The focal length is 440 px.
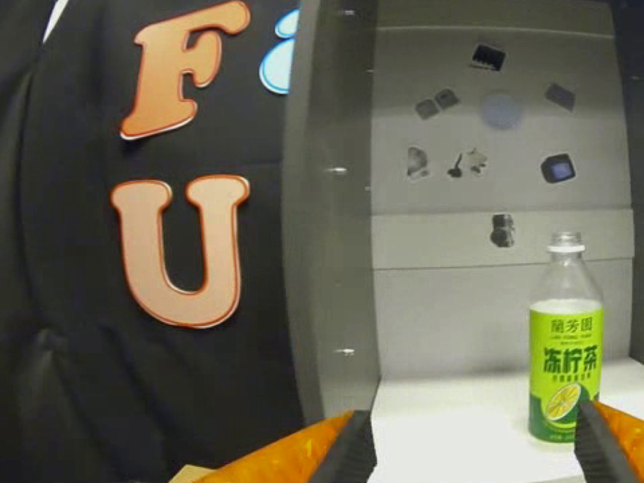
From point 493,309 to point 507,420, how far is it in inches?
7.45

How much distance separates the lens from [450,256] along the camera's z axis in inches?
21.00

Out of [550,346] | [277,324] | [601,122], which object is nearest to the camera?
[550,346]

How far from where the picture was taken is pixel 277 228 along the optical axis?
0.787m

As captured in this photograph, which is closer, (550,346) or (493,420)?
(550,346)

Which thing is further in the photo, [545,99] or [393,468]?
[545,99]

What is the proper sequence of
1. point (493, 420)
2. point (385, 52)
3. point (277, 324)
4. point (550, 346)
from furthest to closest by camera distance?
1. point (277, 324)
2. point (385, 52)
3. point (493, 420)
4. point (550, 346)

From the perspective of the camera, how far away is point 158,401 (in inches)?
35.69

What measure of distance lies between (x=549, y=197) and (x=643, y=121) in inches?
6.99

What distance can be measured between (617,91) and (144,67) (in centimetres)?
95.6

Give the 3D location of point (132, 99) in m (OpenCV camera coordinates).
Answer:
(-0.460, -0.339, 0.871)

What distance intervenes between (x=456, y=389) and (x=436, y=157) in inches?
13.57

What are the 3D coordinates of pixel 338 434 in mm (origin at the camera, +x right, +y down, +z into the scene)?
(1, 75, 136)

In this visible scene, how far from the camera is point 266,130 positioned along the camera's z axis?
80.1 cm

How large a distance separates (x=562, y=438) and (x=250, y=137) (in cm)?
74.6

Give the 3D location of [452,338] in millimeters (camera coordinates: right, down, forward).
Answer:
(167, 149, 538)

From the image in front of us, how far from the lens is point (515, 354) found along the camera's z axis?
0.514 m

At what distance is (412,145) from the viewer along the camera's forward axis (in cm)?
55.6

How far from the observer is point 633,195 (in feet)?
1.493

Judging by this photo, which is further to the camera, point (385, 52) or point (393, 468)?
point (385, 52)

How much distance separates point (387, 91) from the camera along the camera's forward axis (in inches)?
22.19

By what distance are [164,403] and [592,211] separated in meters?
0.976

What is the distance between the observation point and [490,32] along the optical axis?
52.3 centimetres
